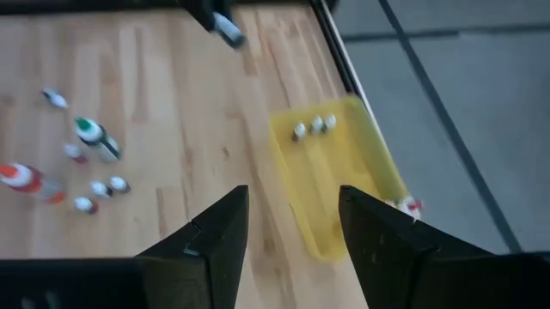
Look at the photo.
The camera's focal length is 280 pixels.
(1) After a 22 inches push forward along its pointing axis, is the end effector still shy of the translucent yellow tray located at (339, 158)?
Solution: no
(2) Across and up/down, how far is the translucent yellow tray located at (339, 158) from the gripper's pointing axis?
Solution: 4.5 inches to the right / 5.7 inches down
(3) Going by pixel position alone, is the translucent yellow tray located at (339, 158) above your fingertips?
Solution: yes
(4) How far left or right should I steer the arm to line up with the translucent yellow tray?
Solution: 4.5 inches to the right
